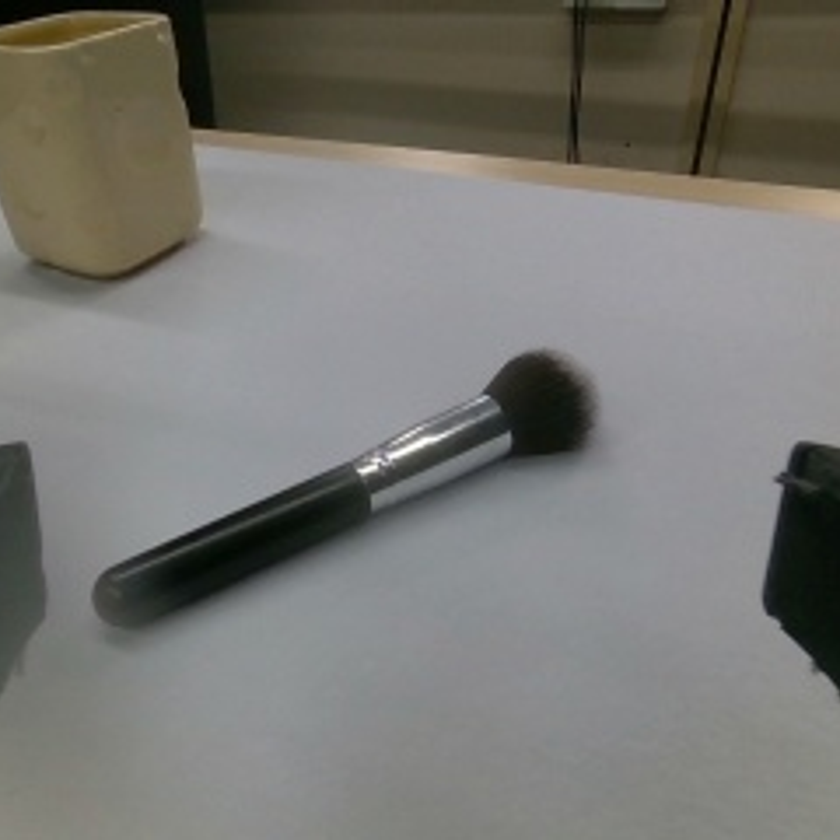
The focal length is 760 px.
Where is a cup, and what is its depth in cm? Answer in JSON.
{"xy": [64, 78], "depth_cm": 31.8}
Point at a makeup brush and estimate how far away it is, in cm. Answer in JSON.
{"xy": [530, 418], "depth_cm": 23.6}
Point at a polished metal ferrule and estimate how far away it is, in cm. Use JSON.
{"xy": [456, 442], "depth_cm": 23.1}
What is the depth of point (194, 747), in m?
0.173
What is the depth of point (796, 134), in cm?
129.8
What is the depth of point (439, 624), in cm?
19.5
